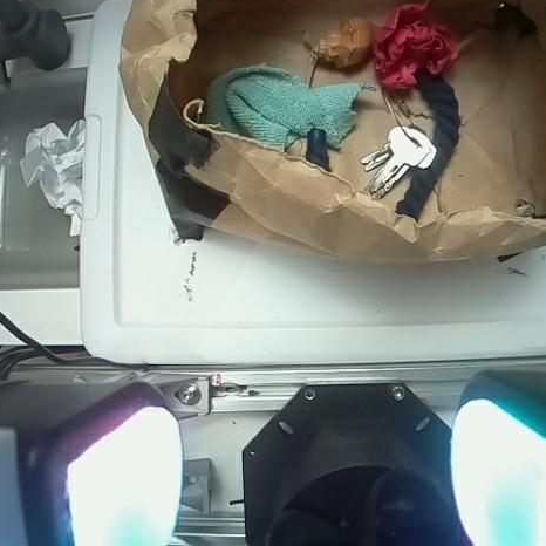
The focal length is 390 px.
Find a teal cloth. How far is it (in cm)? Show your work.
Position in the image: (264, 103)
Opposite edges: (207, 94), (354, 122)
Apparent size = √((354 - 207)² + (122 - 94)²) = 150 px
Physical size ≈ 10.6 cm
Distance = focal length × physical size / apparent size = 390 × 10.6 / 150 = 27.6 cm
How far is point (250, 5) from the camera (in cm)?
28.2
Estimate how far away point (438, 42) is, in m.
0.254
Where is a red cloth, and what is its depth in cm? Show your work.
Position in the image: (409, 45)
Opposite edges: (375, 62), (445, 27)
Apparent size = √((445 - 375)² + (62 - 27)²) = 78 px
Physical size ≈ 5.4 cm
Distance = focal length × physical size / apparent size = 390 × 5.4 / 78 = 27.0 cm
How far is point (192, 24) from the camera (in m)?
0.186
